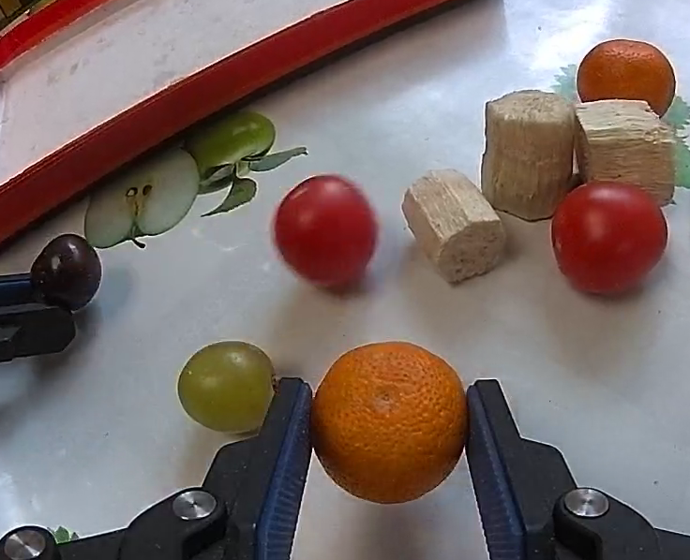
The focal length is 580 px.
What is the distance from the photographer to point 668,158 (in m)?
0.149

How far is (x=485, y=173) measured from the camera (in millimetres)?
181

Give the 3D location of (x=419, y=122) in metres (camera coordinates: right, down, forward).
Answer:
(0.029, -0.061, 0.218)

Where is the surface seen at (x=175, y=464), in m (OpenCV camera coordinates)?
(-0.051, 0.055, 0.161)

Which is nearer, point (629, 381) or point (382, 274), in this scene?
point (629, 381)

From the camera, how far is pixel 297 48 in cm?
23.5

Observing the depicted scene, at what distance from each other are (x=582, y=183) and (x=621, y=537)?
12.4 cm

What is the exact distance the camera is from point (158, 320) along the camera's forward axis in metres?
0.194

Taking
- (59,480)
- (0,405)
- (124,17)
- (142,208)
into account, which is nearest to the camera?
(59,480)

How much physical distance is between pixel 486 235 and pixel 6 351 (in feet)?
0.520

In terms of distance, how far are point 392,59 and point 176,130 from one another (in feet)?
0.334

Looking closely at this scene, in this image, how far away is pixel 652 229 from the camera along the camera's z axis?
13.9cm

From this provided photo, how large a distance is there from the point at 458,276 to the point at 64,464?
142 mm

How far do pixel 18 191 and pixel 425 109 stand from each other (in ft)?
0.581

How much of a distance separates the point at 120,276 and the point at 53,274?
3.2 cm

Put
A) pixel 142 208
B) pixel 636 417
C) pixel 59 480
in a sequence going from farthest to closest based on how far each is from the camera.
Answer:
pixel 142 208 > pixel 59 480 > pixel 636 417

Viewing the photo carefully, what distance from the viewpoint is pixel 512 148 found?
163mm

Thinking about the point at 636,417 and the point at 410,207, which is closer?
the point at 636,417

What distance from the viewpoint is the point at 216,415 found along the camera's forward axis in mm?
150

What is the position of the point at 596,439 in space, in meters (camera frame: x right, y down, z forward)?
(0.064, 0.042, 0.136)

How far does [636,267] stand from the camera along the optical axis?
0.463ft

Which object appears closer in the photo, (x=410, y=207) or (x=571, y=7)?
(x=410, y=207)

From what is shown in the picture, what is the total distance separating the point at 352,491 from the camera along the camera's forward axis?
11.6 cm
